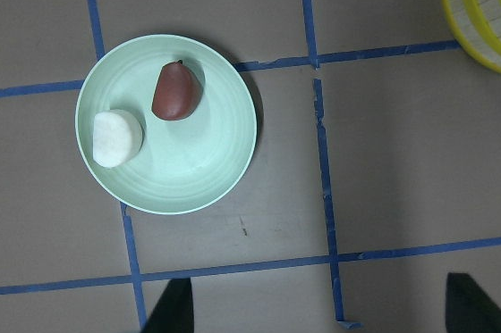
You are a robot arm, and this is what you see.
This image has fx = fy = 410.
**Tell me whether the jaws would still fall short of the plate at pixel (193, 159) once pushed 0.6 metres along their axis. (yes/no)**
No

**Work out how far left or right the plate at pixel (193, 159) is from the claw.**
0.120 metres left

